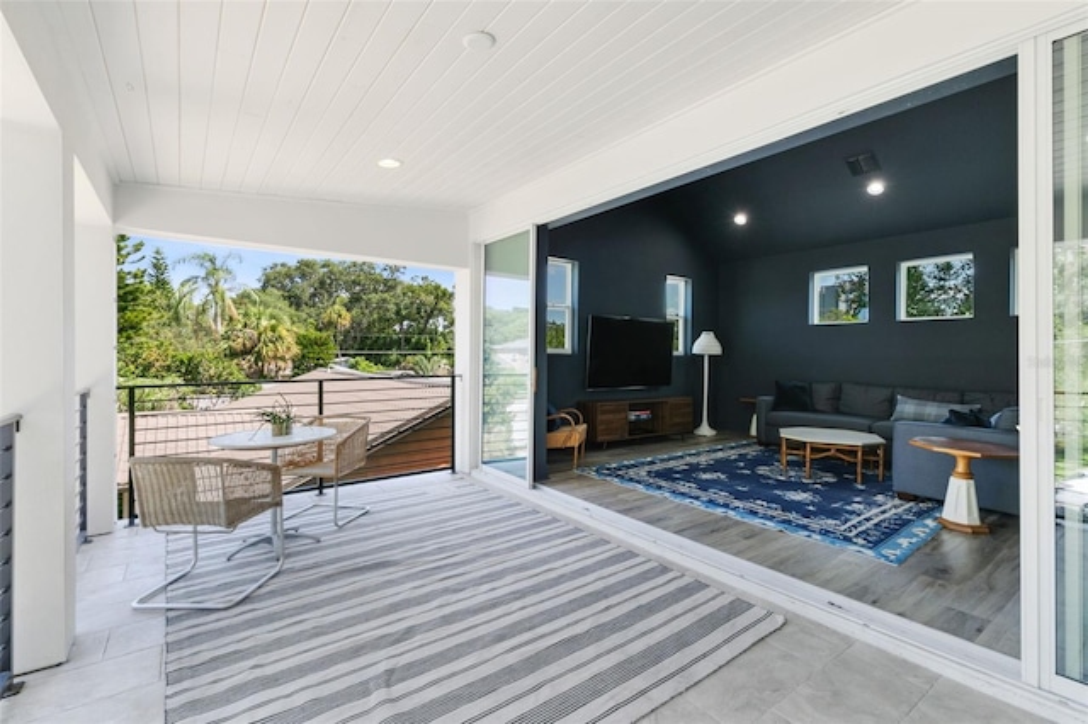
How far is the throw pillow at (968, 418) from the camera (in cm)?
410.9
